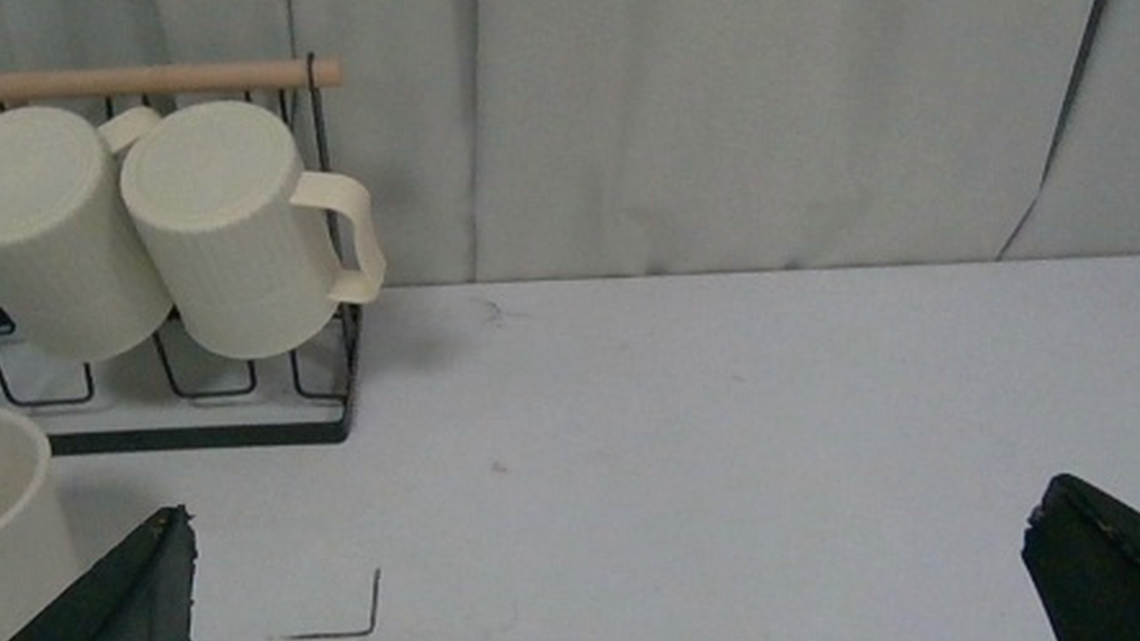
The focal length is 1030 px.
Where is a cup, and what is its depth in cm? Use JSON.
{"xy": [19, 194], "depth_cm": 42.1}
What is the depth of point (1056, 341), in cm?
58.4
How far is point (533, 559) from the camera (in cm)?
44.9
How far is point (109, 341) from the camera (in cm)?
47.5
